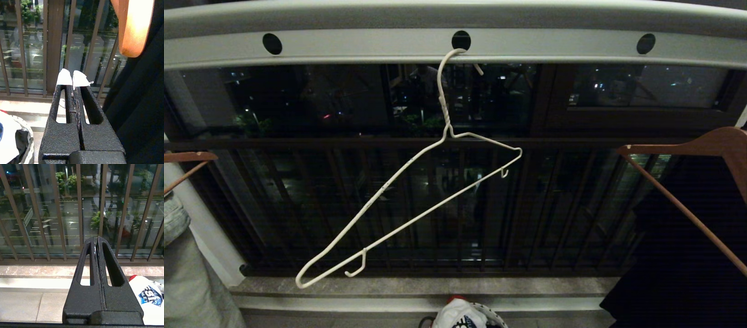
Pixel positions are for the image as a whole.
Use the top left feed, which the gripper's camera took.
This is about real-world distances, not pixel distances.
[INFO] straight-line distance the spot at x=87, y=73 to the spot at x=4, y=133: 640 mm.
[INFO] straight-line distance the spot at x=34, y=107 to the spot at x=16, y=144: 404 mm.
[INFO] farther from viewpoint the spot at x=34, y=107 vs the spot at x=16, y=144: The spot at x=34, y=107.
[INFO] further back: the spot at x=26, y=152 or the spot at x=87, y=73: The spot at x=87, y=73.
[INFO] the spot at x=4, y=133 camera distance: 742 mm.
